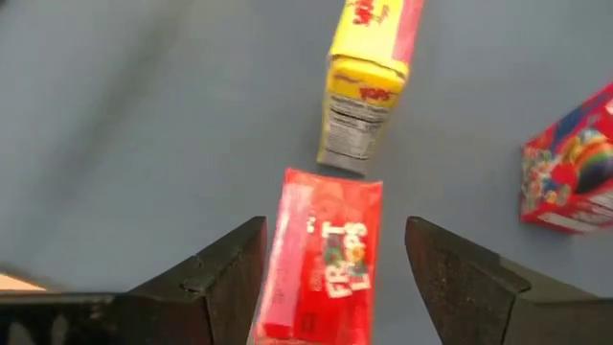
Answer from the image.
Query: Give the lateral move that would center the gripper on the red cereal box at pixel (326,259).
Result: Left by 3 millimetres
Query: How far away from the viewer does the red cereal box sit?
a. 124 millimetres
b. 63 millimetres
Result: a
Query: The red cereal box relative to the end effector axis, up/down, as seen from the wrist camera?
Result: Down by 18 millimetres
